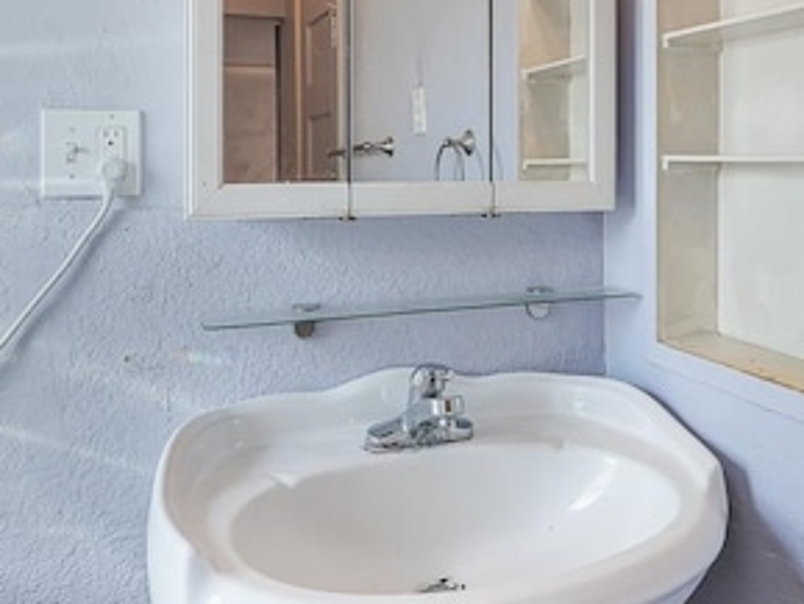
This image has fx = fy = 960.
> Give me a length estimate for the glass shelf at 407,310. [meters] Format: JSON
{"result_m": 0.57}
